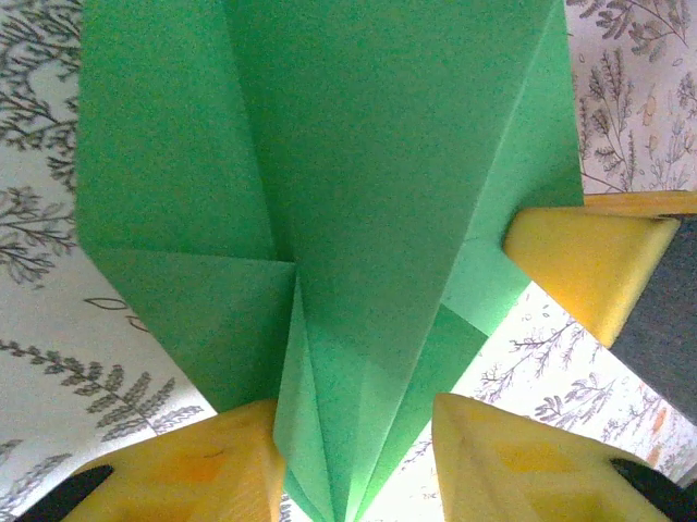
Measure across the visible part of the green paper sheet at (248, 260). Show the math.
Physical size ≈ 11.0 cm
Edges: (94, 260), (508, 260)
Size in pixels = 508 − 94 = 414 px
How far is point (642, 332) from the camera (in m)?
0.103
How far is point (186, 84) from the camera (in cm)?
8.3
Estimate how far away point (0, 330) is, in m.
0.078
